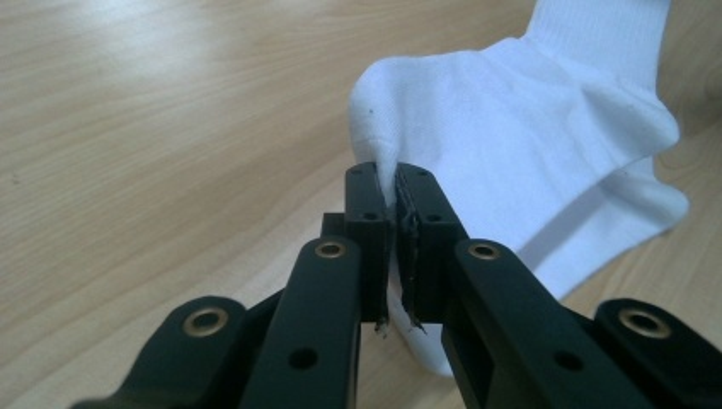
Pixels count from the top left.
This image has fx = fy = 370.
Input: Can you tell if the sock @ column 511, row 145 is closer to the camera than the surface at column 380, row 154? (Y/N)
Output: N
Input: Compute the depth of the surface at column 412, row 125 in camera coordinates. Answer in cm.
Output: It's roughly 14.1 cm from the lens.
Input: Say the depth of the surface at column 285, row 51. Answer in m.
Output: About 0.243 m from the camera.
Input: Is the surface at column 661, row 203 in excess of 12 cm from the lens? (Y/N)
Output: Y
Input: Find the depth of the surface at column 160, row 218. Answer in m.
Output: Approximately 0.170 m.
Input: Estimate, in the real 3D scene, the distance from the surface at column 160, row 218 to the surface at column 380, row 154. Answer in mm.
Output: Straight line: 116 mm.
